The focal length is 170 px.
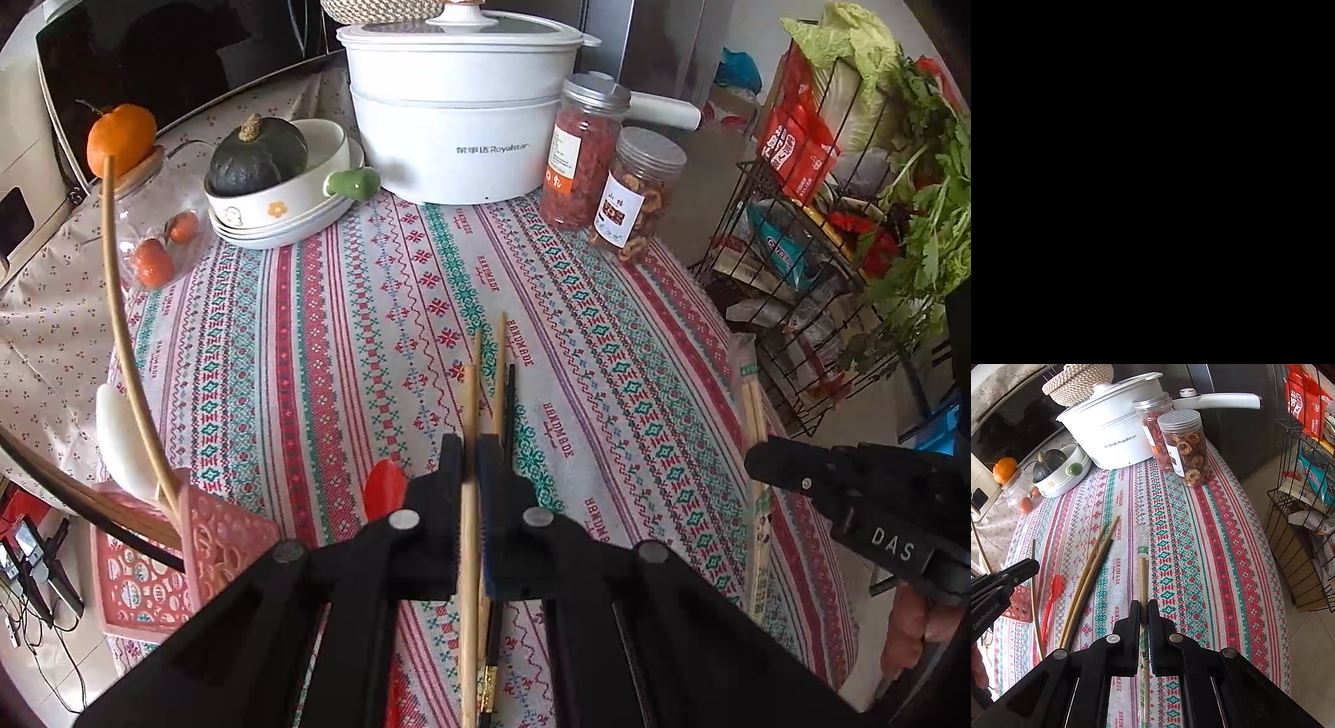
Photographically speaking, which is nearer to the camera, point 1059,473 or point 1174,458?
point 1174,458

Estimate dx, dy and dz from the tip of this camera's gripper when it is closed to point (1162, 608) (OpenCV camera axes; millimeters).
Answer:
(16, 24, 64)

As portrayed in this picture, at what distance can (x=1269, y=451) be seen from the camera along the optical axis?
550 millimetres

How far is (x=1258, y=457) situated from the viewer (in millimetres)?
545

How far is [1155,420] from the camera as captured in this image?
20.8 cm

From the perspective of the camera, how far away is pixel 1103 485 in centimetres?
34.3

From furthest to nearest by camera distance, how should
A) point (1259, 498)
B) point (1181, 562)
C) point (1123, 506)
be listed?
point (1259, 498) > point (1123, 506) > point (1181, 562)

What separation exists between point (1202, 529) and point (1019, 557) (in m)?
0.41

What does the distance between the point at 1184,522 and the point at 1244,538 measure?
0.09 m

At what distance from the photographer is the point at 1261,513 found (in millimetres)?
522

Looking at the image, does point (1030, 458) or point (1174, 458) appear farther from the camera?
point (1030, 458)

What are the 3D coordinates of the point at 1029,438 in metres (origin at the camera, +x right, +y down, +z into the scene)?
(-0.394, -0.368, 0.373)

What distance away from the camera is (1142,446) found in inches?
11.35

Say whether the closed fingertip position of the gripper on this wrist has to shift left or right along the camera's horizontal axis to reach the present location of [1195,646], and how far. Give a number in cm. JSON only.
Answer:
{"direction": "right", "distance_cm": 2.6}

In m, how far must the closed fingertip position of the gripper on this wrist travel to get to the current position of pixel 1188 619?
0.07

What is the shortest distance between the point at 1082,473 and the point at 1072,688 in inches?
16.37

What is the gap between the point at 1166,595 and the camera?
0.20 m

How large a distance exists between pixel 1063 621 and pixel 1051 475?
0.31 meters

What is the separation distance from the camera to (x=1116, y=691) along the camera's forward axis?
0.15m

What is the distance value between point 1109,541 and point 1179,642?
21.0cm

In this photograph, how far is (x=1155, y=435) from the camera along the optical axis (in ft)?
0.76

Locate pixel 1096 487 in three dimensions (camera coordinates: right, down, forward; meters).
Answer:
(-0.120, -0.130, 0.348)

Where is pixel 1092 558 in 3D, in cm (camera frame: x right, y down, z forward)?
(-9.3, 1.9, 25.6)

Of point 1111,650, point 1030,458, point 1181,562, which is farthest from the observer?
point 1030,458

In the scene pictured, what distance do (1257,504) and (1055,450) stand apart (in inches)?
26.00

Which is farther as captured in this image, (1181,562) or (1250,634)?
(1181,562)

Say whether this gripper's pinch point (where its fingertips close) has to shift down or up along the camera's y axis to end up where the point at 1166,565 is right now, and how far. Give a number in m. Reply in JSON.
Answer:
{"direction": "up", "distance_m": 0.024}
